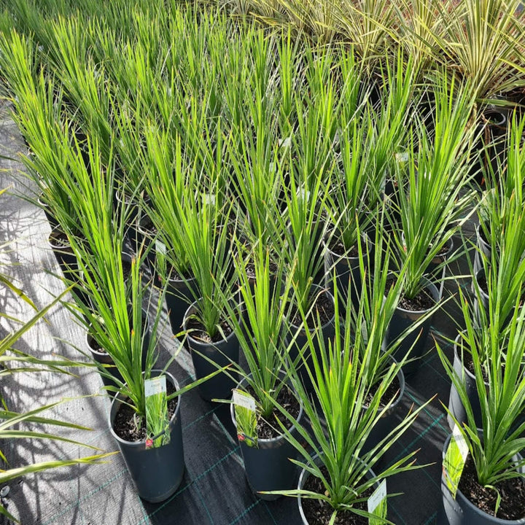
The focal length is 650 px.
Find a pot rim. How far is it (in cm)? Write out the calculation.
Position in the image: (119, 400)
Endpoints: (114, 437), (174, 378)
Span in the image = √((174 − 114)² + (437 − 378)²) = 84 px
Actual span ≈ 15.2 cm
Depth = focal length × actual span / span in the image = 650 × 15.2 / 84 = 117.6 cm
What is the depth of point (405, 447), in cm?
129.0
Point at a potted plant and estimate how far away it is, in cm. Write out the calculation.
Position in the image: (431, 214)
Endpoints: (405, 371), (453, 82)
Span in the image = √((453 − 405)² + (371 − 82)²) = 293 px
Actual span ≈ 58.8 cm
Depth = focal length × actual span / span in the image = 650 × 58.8 / 293 = 130.4 cm
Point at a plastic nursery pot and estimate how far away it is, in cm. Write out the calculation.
Position in the image: (152, 460)
Endpoints: (152, 370), (158, 501)
Span in the image = √((158 − 152)² + (501 − 370)²) = 131 px
Actual span ≈ 23.8 cm
Depth = focal length × actual span / span in the image = 650 × 23.8 / 131 = 118.1 cm
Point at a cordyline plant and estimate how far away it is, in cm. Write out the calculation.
Position in the image: (112, 284)
Endpoints: (77, 148), (149, 424)
Span in the image = √((149 − 77)² + (424 − 148)²) = 285 px
Actual span ≈ 51.4 cm
Depth = focal length × actual span / span in the image = 650 × 51.4 / 285 = 117.2 cm
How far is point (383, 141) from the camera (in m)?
1.42
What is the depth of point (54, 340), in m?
1.60
